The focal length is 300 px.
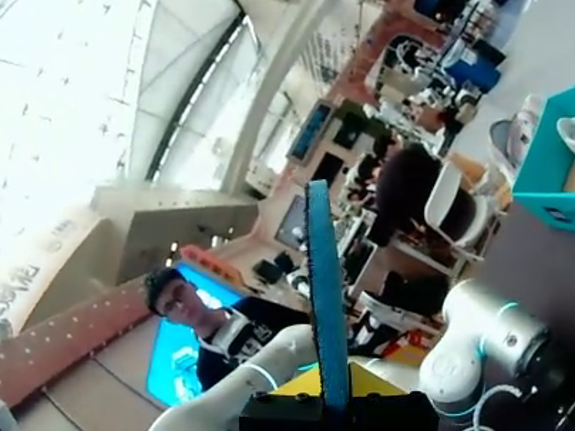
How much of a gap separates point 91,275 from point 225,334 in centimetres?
502.0

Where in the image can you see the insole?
[320, 275]

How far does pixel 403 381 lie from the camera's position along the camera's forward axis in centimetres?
45.8

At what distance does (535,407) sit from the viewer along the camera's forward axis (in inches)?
11.48

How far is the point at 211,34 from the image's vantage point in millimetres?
6723

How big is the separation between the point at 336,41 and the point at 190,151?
4788 millimetres

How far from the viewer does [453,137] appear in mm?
4501

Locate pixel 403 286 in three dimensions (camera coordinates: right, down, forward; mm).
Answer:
(909, 555, 2184)

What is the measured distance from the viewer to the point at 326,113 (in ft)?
23.755

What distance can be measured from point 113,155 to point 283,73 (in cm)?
451.7

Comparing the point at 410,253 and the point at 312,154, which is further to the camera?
the point at 312,154

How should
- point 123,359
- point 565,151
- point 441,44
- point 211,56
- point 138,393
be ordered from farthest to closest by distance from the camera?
point 211,56
point 441,44
point 123,359
point 138,393
point 565,151

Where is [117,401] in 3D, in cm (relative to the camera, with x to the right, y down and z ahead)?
(-168.4, 160.8, 205.8)

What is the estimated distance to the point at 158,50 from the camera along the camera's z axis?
18.585 ft

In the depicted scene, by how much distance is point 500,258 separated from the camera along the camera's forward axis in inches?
25.93

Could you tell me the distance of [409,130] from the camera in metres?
4.623

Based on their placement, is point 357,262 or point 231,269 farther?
point 231,269

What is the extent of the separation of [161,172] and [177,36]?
3.499 m
